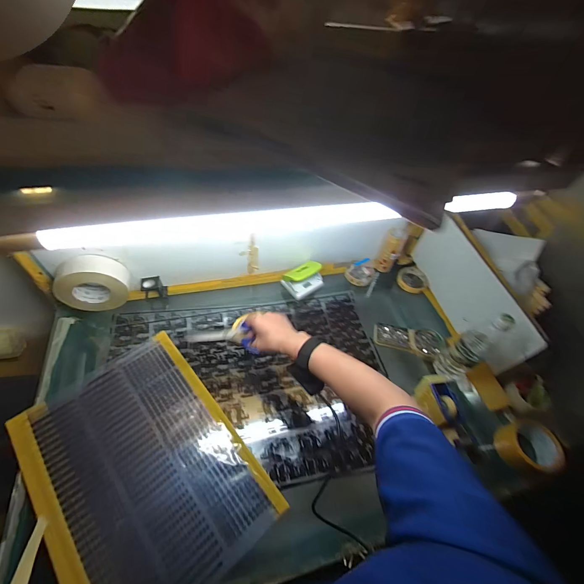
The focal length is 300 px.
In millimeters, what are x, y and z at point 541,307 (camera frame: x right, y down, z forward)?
(568, 36, 680)

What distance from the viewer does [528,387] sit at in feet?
2.171

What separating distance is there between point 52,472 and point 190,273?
0.514 meters

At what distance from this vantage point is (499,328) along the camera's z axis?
0.561 meters

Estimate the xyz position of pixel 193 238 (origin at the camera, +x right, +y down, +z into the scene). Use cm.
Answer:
(-27.5, -14.9, 83.6)

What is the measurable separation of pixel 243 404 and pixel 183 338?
0.730ft

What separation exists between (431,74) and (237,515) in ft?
2.469

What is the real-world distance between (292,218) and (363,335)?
537 mm

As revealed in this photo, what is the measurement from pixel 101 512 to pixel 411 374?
0.806 metres

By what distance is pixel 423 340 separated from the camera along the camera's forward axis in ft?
2.580

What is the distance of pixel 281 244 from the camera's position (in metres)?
1.158

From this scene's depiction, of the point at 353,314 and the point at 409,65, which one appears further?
the point at 353,314

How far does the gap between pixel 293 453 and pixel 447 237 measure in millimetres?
665

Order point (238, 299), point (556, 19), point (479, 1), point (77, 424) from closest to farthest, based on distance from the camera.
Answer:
point (556, 19)
point (479, 1)
point (77, 424)
point (238, 299)

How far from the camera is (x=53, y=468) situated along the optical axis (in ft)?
1.794

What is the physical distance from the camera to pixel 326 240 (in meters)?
1.092

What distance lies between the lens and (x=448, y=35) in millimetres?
377

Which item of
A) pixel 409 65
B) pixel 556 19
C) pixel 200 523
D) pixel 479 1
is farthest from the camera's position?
pixel 200 523

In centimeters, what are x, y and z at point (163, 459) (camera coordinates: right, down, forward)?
(-24.6, 32.0, 57.1)

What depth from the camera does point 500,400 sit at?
0.691m

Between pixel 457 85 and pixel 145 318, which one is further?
pixel 145 318

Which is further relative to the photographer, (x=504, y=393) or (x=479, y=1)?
(x=504, y=393)

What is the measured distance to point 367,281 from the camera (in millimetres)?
889
